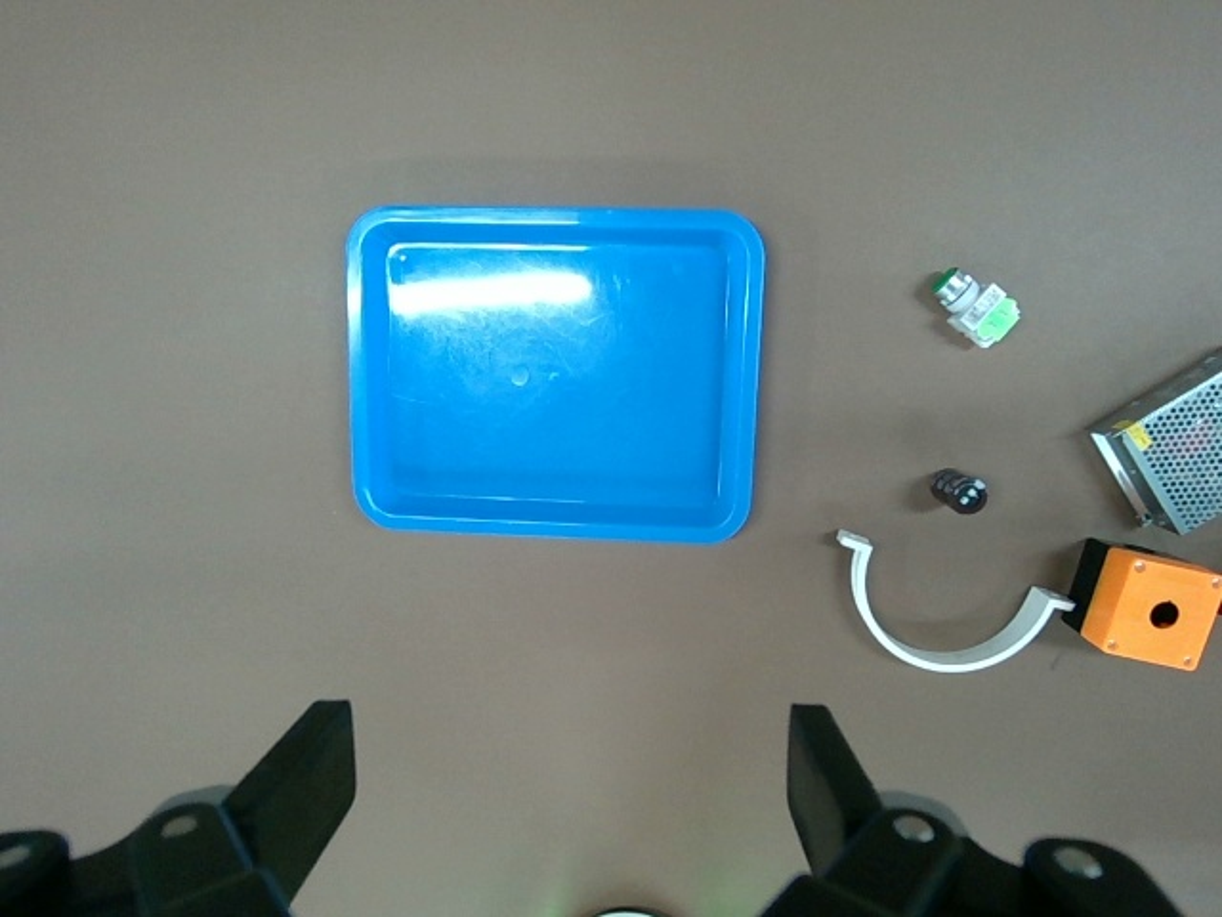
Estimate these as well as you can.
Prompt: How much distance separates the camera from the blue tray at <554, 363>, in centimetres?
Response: about 62.4 cm

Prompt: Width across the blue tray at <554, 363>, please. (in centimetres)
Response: about 33.3 cm

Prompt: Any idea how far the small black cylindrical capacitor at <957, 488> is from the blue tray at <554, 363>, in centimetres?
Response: about 33.8 cm

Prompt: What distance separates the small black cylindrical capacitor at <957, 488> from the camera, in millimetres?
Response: about 576 mm

